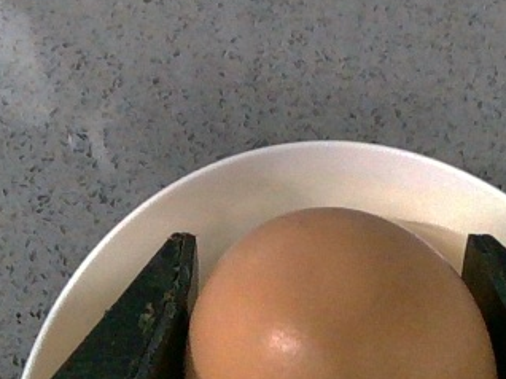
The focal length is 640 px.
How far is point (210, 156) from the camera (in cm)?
20.0
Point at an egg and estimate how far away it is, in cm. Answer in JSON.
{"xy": [339, 354], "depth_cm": 7.3}
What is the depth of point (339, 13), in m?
0.236
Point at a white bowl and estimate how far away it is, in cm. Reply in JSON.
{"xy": [244, 190], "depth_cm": 14.3}
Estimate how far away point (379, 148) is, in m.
0.141
